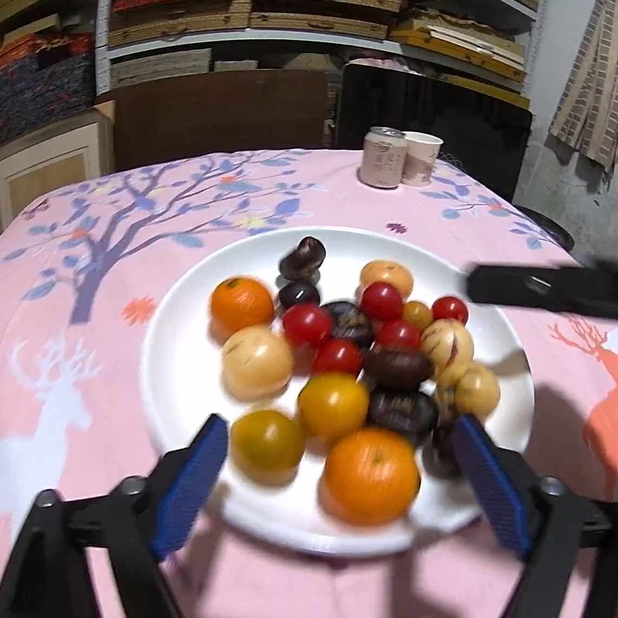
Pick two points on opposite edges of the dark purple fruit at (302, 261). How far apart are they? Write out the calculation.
Real size: about 3.9 cm
Edges: (286, 278), (321, 243)
Size in the image = sqrt((321 - 286)^2 + (278 - 243)^2) = 49 px
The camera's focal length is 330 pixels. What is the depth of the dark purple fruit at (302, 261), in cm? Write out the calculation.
Distance from the camera = focal length * real size / size in the image = 330 * 3.9 / 49 = 26.3 cm
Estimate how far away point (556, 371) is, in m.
0.254
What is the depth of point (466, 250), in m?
0.378
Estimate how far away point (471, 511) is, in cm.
13.5
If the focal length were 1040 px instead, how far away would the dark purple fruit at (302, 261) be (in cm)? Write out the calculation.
Distance from the camera = focal length * real size / size in the image = 1040 * 3.9 / 49 = 82.8 cm
